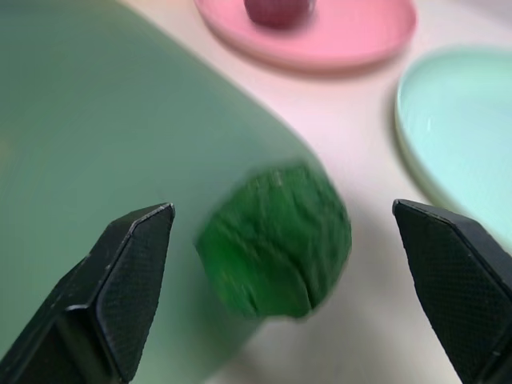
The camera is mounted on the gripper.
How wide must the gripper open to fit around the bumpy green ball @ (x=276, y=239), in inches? Side to side, the width of the bumpy green ball @ (x=276, y=239) is about 2.1 inches.
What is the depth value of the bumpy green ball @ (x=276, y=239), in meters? The distance between the lens and the bumpy green ball @ (x=276, y=239) is 0.095 meters.
